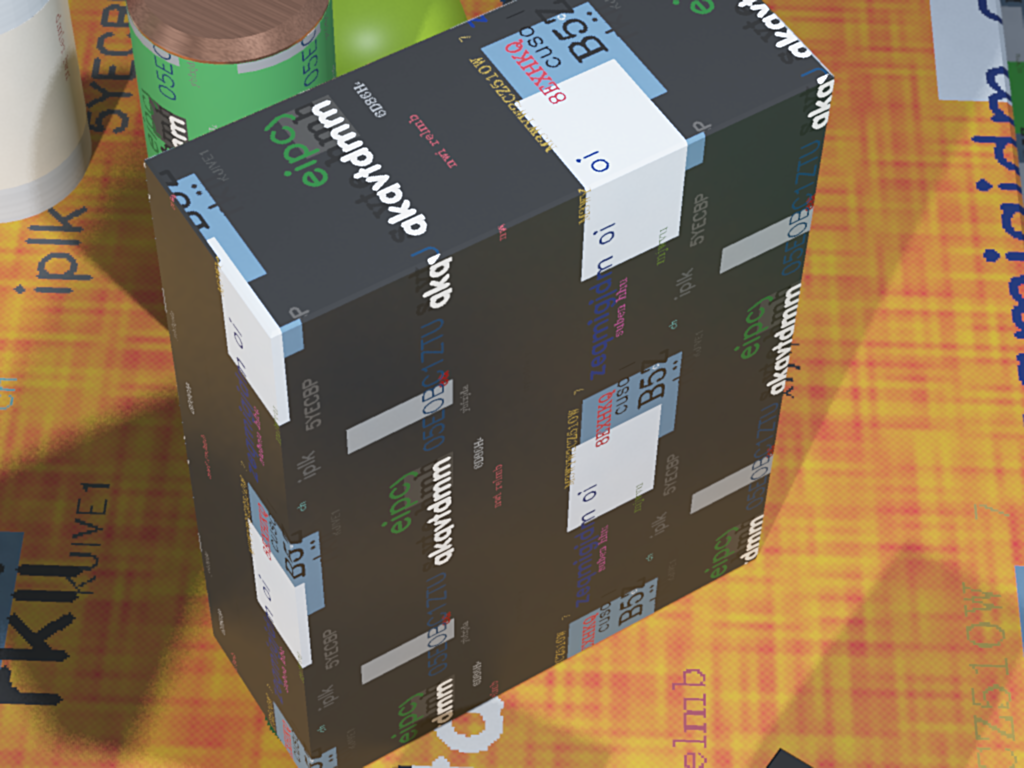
viewer distance to the spot at pixel (891, 506): 73.7 cm
the box seen at (485, 349) depth value: 57.2 cm
the spot at pixel (406, 603) range from camera: 63.4 cm
depth to the spot at pixel (790, 560): 72.5 cm
viewer distance to the spot at pixel (279, 694): 66.5 cm
spatial distance the spot at pixel (891, 506) to the box seen at (485, 349): 20.4 cm
distance between the spot at pixel (406, 603) and the spot at pixel (693, 394): 8.7 cm
